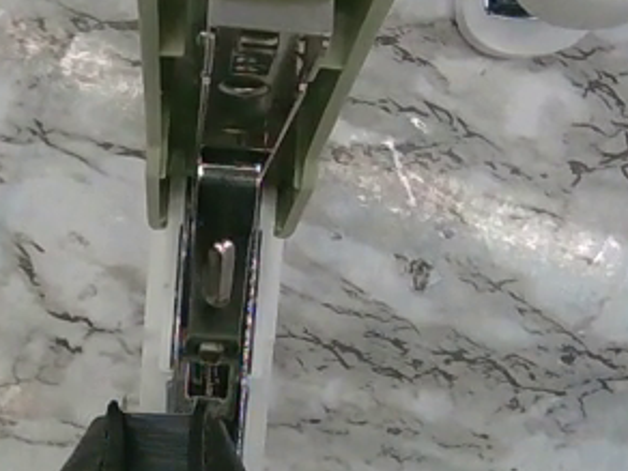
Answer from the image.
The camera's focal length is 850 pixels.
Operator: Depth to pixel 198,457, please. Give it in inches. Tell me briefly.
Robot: Pixel 198,457 lies at roughly 4.8 inches from the camera.
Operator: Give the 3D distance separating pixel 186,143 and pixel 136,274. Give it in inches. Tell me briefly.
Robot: The distance of pixel 186,143 from pixel 136,274 is about 2.6 inches.
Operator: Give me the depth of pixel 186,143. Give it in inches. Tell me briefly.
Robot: Pixel 186,143 has a depth from the camera of 5.3 inches.
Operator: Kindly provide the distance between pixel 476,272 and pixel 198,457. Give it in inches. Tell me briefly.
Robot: The straight-line distance between pixel 476,272 and pixel 198,457 is 4.0 inches.
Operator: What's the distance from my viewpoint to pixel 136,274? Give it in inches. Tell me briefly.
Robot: From the lens, pixel 136,274 is about 7.6 inches away.
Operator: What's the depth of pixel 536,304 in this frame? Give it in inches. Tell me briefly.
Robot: The picture puts pixel 536,304 at a depth of 8.2 inches.
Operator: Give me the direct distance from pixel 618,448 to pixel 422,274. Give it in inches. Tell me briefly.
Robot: Pixel 618,448 and pixel 422,274 sit about 2.6 inches from each other.
